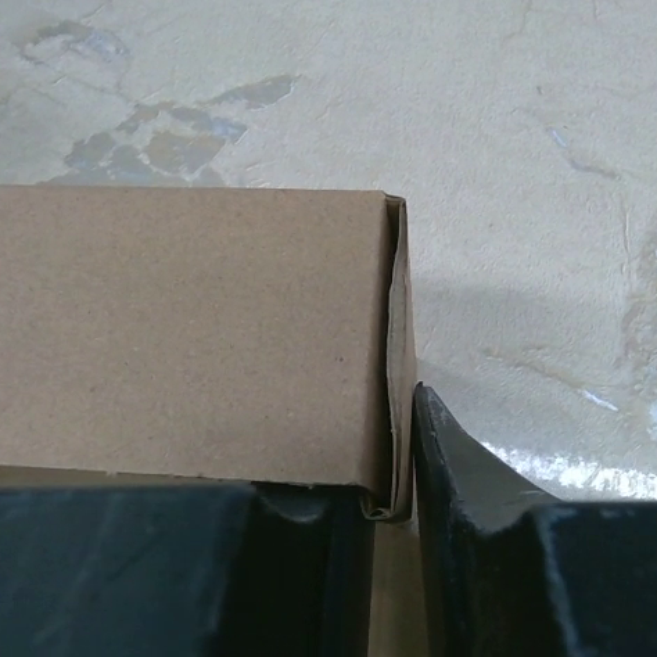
For alignment with the paper box seen at column 160, row 331, the direction of travel is left.
